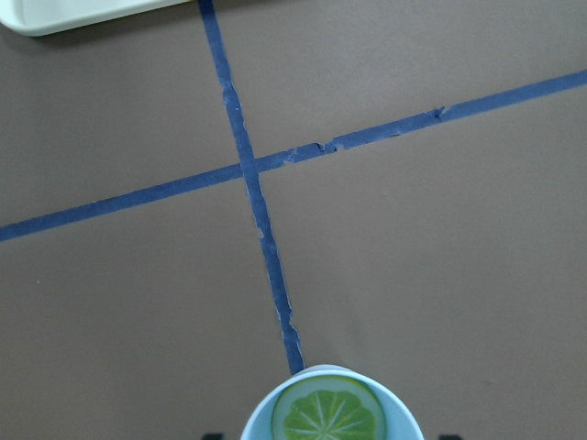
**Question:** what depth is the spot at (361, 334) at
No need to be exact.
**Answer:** 26 centimetres

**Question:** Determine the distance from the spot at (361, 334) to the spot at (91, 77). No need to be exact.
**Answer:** 25 centimetres

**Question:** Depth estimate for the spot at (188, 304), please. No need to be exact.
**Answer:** 27 centimetres

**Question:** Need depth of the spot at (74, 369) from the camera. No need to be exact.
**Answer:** 26 centimetres

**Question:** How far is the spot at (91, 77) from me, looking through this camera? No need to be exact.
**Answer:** 30 centimetres

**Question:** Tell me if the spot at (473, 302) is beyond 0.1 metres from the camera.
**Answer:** yep

